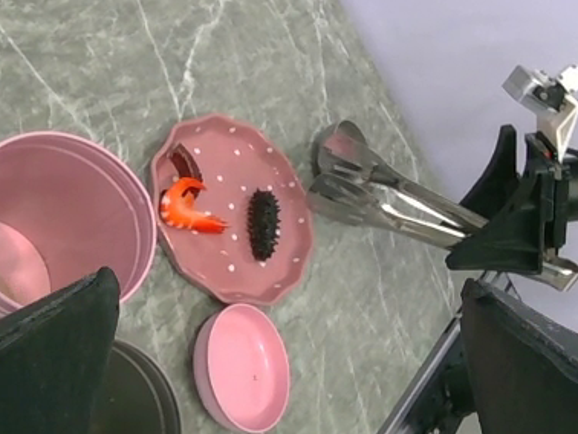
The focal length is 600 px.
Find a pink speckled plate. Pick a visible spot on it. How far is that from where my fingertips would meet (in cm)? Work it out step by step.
Where the fingertips would meet: pixel (287, 289), depth ≈ 14.9 cm
Pink speckled plate: pixel (233, 153), depth ≈ 62.2 cm
Ahead = object depth - fingertip depth = 62.2 - 14.9 = 47.3 cm
Right of the fingertips ≈ -7.5 cm
Down from the fingertips ≈ -8.4 cm
Straight-line distance = sqrt(ahead^2 + right^2 + down^2) = sqrt(47.3^2 + (-7.5)^2 + (-8.4)^2) = 48.6 cm
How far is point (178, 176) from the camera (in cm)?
56.1
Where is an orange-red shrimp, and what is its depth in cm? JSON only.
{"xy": [179, 213], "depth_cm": 52.9}
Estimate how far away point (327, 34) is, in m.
0.843
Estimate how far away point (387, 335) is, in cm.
72.2
